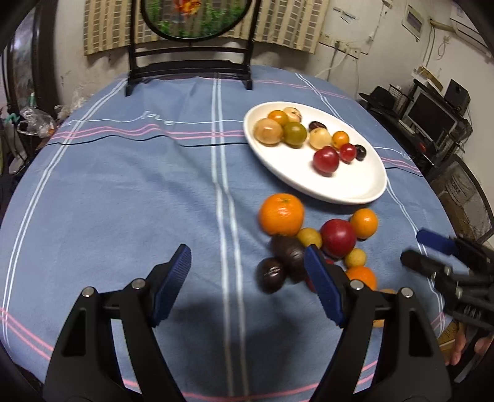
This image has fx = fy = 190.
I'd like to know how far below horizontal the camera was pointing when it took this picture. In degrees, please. 51
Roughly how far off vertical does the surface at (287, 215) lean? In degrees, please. 64
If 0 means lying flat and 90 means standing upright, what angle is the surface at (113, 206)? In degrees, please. 0
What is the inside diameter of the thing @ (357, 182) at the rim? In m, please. 0.24
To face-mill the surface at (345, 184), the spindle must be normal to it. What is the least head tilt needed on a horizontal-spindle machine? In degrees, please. 88
